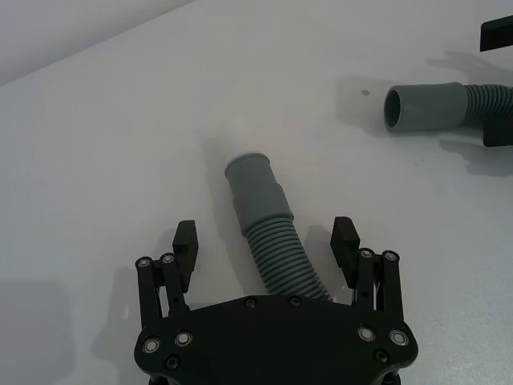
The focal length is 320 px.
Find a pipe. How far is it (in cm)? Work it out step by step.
Location: (268, 233)
Opposite edges: (248, 245), (293, 224)
Apparent size = sqrt((293 - 248)^2 + (245 - 224)^2) = 50 px
Real size ≈ 2.1 cm
Depth = focal length * real size / apparent size = 320 * 2.1 / 50 = 13.4 cm
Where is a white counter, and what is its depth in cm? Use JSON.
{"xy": [96, 145], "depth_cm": 16.1}
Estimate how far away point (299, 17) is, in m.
0.233
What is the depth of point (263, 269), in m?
0.126
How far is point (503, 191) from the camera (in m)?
0.174
